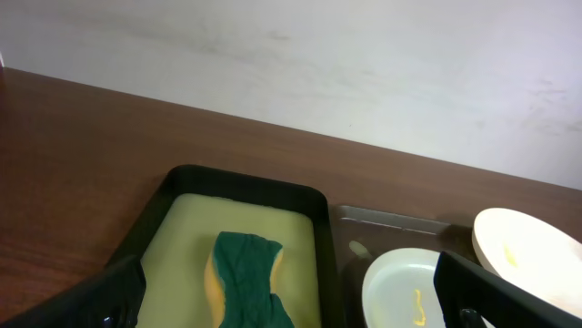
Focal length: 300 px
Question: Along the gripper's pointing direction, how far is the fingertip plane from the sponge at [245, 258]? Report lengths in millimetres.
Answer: Moving straight along its axis, the tool tip reaches the level of the sponge at [245, 258] after 133 millimetres.

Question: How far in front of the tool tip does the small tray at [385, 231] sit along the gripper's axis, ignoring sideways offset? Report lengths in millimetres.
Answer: Along the gripper's pointing direction, the small tray at [385, 231] lies ahead of the fingertips by 247 millimetres.

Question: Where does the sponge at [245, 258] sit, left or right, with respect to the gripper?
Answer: Horizontally, the sponge at [245, 258] is offset from the gripper to the left.

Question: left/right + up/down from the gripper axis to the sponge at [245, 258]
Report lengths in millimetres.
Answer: The in-plane displacement from the gripper axis to the sponge at [245, 258] amounts to 41 millimetres left and 122 millimetres down.

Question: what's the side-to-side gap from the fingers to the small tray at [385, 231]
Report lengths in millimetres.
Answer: To be in line with the small tray at [385, 231], the fingertips should slide 126 millimetres right.

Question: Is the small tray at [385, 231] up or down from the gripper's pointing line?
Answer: In gripper coordinates, pointing straight at the small tray at [385, 231] requires the gripper to move down.

